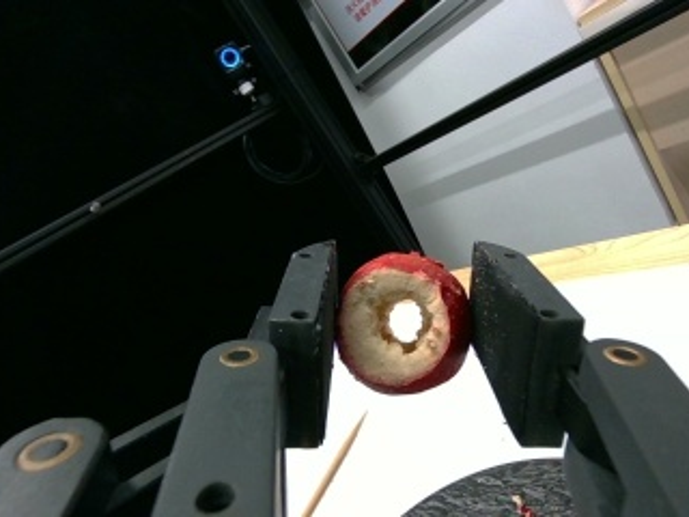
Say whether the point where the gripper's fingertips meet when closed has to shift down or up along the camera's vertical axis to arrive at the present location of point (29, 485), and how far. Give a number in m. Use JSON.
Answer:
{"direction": "down", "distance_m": 0.018}

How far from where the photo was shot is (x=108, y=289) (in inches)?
51.39

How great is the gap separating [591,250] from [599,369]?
45.0 cm

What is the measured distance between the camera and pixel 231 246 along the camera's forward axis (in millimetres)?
1539

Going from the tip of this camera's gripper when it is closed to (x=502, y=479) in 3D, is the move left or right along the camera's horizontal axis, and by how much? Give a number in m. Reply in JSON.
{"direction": "right", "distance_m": 0.068}

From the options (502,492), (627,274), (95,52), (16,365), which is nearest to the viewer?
(502,492)

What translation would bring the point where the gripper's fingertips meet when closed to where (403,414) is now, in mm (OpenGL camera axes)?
(35, -122, -272)

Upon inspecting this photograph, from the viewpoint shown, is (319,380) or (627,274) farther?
(627,274)

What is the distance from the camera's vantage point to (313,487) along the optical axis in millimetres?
371

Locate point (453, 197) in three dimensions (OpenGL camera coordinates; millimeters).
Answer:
(452, 254, -1916)

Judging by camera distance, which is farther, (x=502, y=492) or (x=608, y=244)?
(x=608, y=244)

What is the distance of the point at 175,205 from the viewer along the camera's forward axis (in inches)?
56.86

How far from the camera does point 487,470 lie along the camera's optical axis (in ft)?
0.813

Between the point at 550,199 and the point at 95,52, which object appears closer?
the point at 95,52

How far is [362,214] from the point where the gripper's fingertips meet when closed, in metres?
1.661

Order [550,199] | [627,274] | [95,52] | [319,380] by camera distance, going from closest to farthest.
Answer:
1. [319,380]
2. [627,274]
3. [95,52]
4. [550,199]

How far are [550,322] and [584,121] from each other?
160.0 cm

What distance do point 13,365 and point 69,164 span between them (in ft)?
1.730

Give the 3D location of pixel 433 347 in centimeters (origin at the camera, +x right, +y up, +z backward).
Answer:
(1.9, -1.9, -9.6)

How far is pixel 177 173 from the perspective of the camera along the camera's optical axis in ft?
4.791

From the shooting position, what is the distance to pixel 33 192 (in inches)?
48.21

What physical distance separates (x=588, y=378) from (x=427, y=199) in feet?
6.550

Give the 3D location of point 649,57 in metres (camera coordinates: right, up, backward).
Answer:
(0.849, 0.561, -1.251)

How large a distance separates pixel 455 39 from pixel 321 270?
1669 mm

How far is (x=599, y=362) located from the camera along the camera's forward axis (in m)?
0.065

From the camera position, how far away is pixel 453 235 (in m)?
2.020

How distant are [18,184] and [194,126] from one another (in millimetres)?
519
